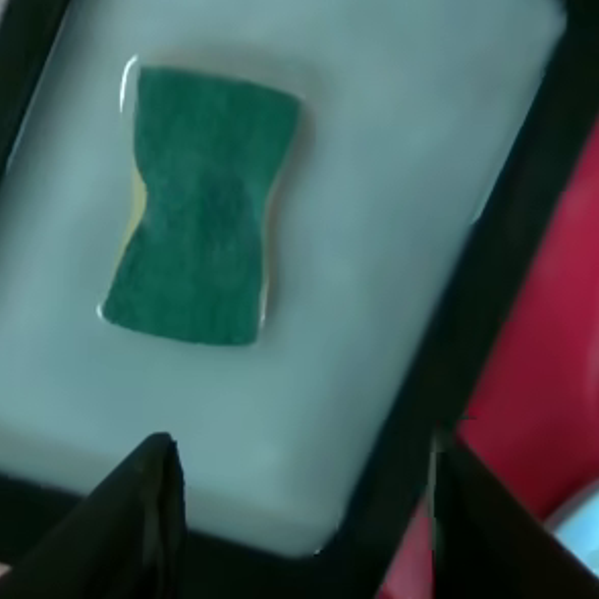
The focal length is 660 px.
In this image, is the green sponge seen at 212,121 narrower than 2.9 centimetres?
No
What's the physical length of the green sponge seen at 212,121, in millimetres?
88 millimetres
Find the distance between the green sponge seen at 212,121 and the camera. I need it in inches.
8.5 inches
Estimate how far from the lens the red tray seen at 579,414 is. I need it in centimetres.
28.7 centimetres
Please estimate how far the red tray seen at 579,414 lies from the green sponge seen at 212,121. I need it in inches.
7.9 inches
